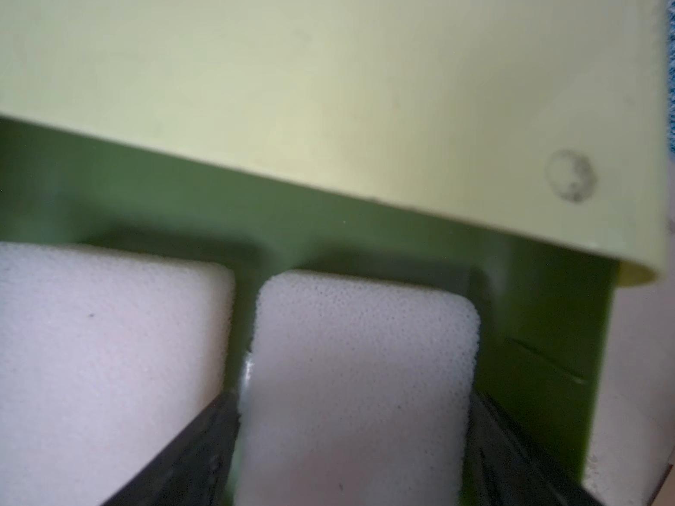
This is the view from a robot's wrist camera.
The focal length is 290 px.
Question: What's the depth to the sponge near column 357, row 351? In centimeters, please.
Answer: 9.0 cm.

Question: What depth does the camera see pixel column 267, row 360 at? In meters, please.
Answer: 0.092 m from the camera.

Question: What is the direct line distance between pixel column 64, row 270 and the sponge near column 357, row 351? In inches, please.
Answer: Estimated: 3.8 in.

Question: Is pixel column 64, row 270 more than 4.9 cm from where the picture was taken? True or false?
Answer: True.

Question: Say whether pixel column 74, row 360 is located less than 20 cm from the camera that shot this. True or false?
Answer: True.

